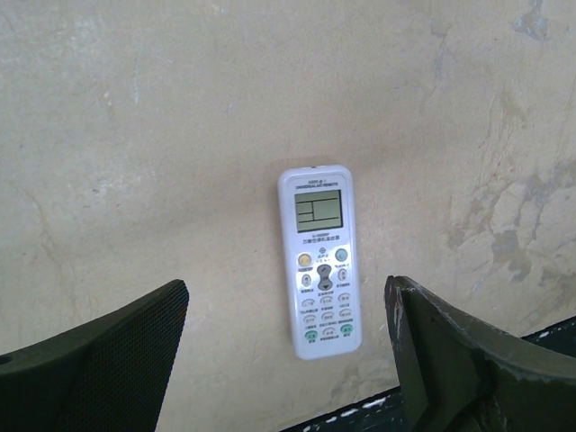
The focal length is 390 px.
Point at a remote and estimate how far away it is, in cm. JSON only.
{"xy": [315, 188], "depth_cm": 24.8}
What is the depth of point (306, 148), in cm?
26.4
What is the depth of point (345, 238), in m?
0.257
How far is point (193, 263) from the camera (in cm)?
26.0
